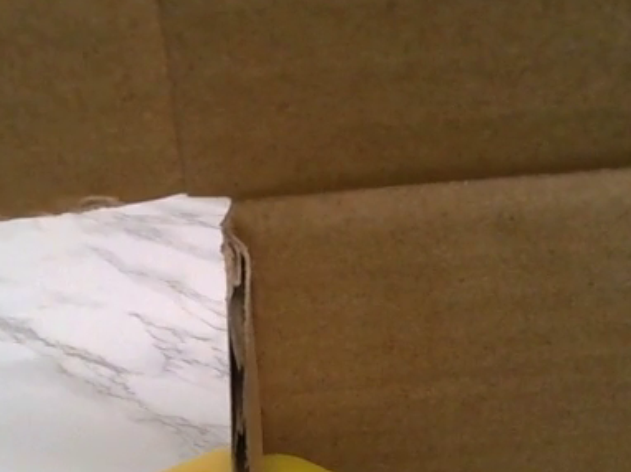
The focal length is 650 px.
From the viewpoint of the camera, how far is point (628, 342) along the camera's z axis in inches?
3.26

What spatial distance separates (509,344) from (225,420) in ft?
0.818

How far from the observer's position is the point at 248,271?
0.220ft

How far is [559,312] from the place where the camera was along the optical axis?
0.078 m

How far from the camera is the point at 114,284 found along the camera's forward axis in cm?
38.8

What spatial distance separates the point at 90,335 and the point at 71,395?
0.050 m

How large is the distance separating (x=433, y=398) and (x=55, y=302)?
1.031 ft

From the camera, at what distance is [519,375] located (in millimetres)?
84

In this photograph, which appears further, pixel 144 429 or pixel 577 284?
pixel 144 429

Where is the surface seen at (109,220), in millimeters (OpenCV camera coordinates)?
(-150, -11, 462)

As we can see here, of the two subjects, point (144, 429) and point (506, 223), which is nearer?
point (506, 223)

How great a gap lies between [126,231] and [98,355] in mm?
147

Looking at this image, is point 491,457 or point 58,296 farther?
point 58,296

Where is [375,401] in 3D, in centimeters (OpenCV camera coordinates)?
(0.8, 2.1, 8.2)

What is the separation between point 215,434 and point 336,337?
24.1 centimetres

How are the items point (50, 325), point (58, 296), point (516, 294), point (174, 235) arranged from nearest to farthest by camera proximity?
1. point (516, 294)
2. point (50, 325)
3. point (58, 296)
4. point (174, 235)

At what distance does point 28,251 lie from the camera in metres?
0.393

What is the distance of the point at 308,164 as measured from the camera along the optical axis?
61 mm

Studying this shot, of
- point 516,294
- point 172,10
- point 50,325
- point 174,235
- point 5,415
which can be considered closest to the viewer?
point 172,10

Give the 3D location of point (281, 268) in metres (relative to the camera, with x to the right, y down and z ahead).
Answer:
(-0.004, 0.003, 0.068)

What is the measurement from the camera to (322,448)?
0.087 m

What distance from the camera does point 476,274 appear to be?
0.072 meters
